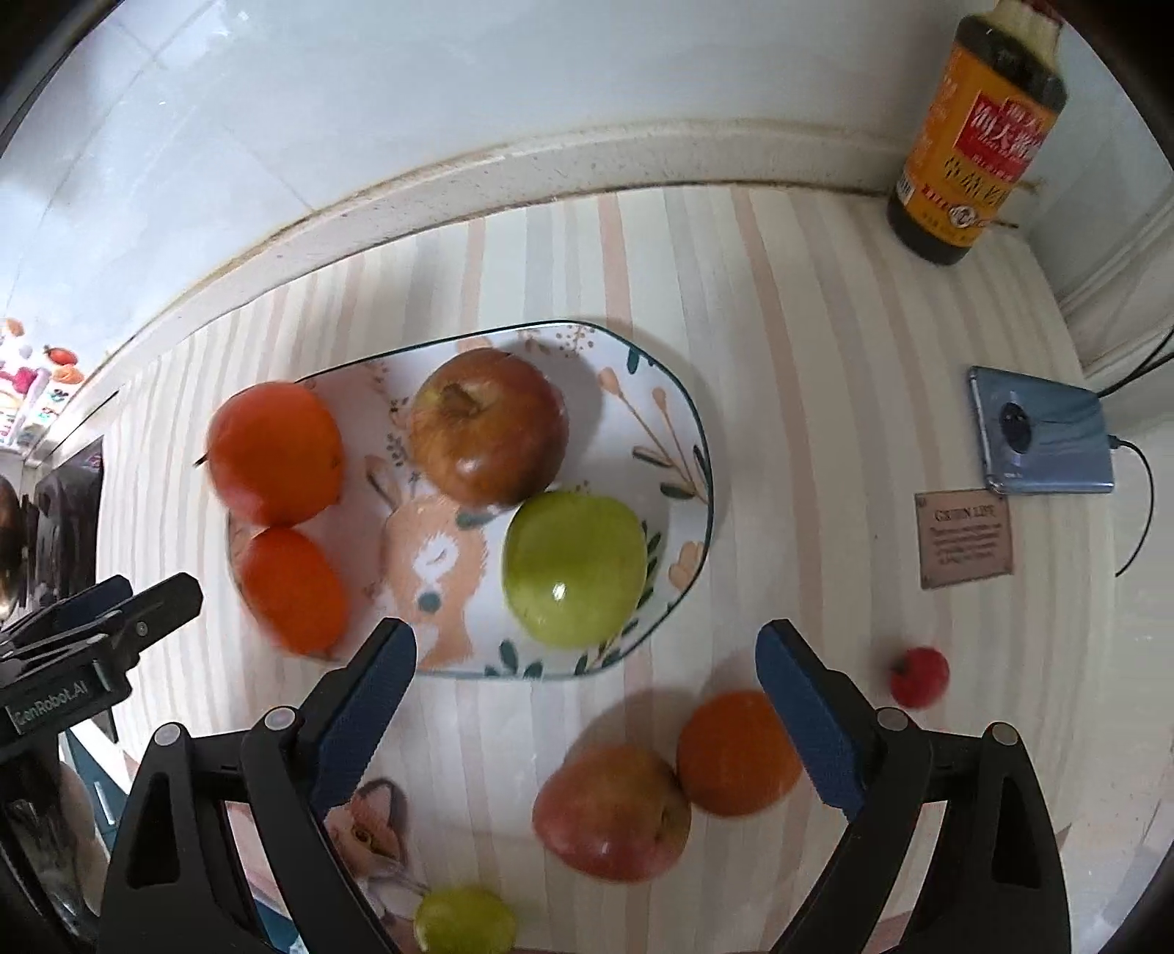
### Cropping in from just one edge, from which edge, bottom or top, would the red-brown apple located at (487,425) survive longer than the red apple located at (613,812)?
bottom

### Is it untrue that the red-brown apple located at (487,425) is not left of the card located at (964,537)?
yes

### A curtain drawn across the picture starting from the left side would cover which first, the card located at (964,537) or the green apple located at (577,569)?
the green apple

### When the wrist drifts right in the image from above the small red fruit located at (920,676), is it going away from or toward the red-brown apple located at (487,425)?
away from

